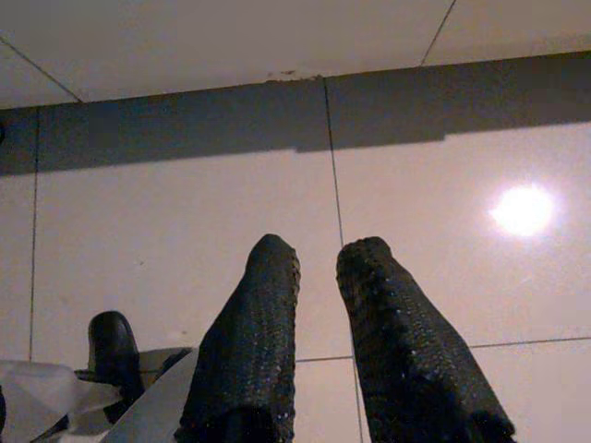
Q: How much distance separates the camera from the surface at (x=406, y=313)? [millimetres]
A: The surface at (x=406, y=313) sits about 66 millimetres away.
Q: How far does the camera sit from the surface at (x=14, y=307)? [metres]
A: Roughly 0.666 metres.
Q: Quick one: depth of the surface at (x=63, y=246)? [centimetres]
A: I'd estimate 67.8 centimetres.
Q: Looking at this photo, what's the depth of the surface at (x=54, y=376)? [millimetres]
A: The camera is 416 millimetres from the surface at (x=54, y=376).
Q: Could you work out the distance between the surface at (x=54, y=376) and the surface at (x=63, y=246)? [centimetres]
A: Estimated: 32.9 centimetres.
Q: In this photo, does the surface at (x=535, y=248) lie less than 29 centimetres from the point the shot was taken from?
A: No
